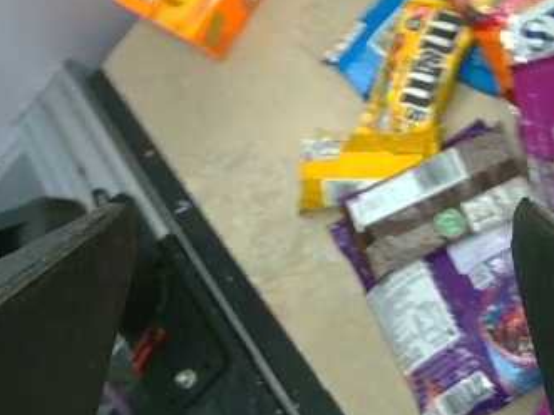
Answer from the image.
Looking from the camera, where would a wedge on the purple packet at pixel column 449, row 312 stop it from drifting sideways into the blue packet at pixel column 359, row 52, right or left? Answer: left
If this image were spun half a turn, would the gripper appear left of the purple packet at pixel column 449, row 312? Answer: no
